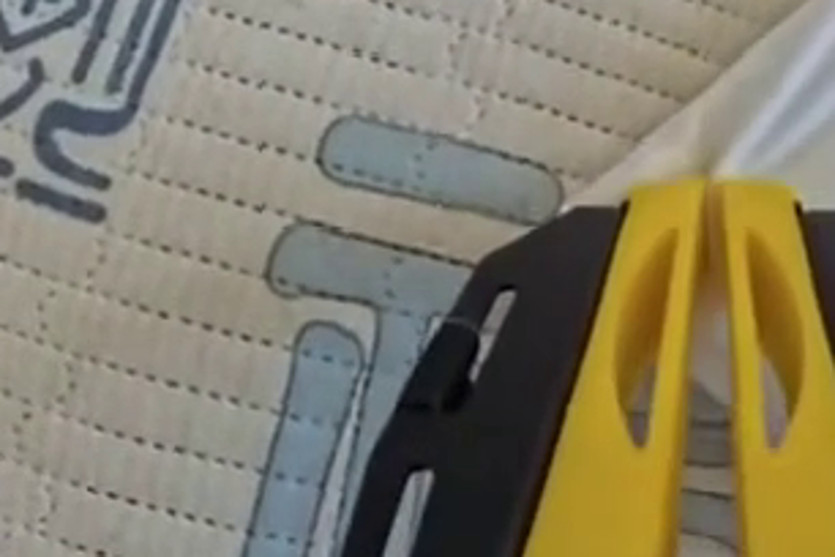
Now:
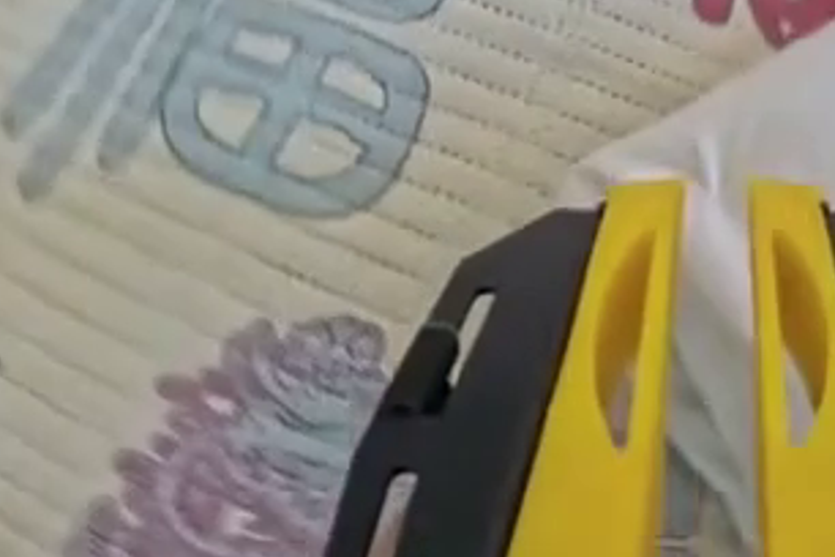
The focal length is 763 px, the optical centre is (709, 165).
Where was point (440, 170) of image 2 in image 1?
out of view
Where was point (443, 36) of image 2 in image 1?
hidden
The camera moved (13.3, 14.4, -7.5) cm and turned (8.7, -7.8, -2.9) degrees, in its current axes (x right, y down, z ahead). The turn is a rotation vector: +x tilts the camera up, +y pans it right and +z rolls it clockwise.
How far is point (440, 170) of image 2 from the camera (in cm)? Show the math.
In image 1: out of view, so can't triangulate
Depth by eye ≈ 22.8 cm
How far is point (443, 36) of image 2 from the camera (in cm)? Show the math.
In image 1: hidden, so can't triangulate
Depth by eye ≈ 24.2 cm
